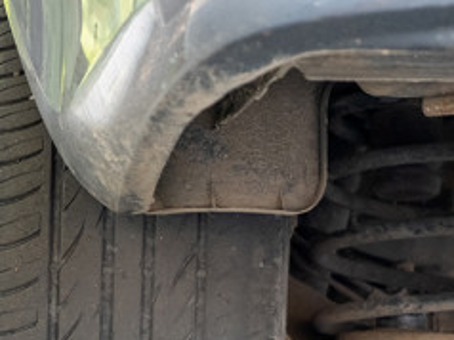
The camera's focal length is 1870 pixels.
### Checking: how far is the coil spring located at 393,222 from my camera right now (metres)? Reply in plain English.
It's roughly 1.37 meters from the lens.

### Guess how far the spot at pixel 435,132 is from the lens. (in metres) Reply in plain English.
Depth: 1.32 meters.

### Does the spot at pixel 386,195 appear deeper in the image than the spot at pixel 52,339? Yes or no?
yes

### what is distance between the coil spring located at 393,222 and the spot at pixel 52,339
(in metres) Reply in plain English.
0.29 meters

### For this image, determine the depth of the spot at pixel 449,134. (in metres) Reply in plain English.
1.33 meters, roughly.

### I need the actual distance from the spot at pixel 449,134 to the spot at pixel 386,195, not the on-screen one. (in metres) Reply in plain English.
0.08 meters

